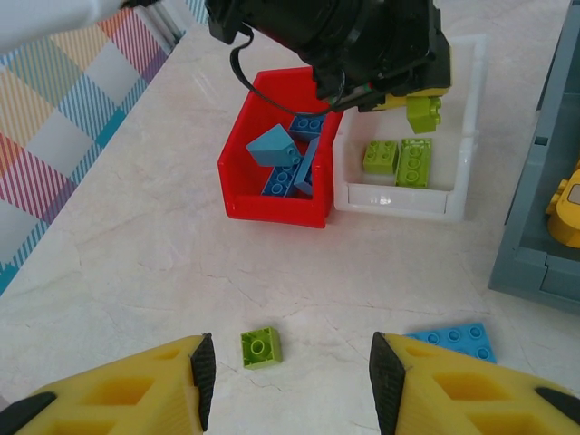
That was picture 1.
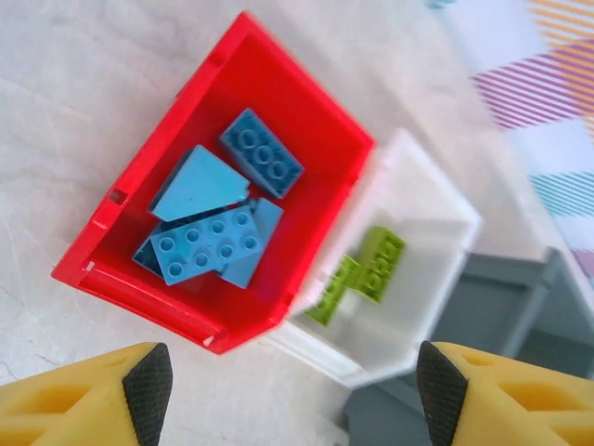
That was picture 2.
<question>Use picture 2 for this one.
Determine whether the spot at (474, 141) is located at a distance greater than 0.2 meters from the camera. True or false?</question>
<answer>True</answer>
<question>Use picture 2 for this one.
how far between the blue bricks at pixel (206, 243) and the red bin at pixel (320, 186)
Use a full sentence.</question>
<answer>Measured in 3D, the distance from the blue bricks at pixel (206, 243) to the red bin at pixel (320, 186) is 0.090 meters.</answer>
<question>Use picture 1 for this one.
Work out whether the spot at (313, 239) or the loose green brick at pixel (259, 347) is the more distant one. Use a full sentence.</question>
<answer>In terms of distance to the camera, between the spot at (313, 239) and the loose green brick at pixel (259, 347) the larger belongs to the spot at (313, 239).</answer>
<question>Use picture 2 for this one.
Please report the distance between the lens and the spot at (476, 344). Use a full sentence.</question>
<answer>Looking through the camera, the spot at (476, 344) is about 0.312 meters away.</answer>
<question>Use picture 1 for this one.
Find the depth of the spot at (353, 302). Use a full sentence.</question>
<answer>The camera depth at the spot at (353, 302) is 0.341 meters.</answer>
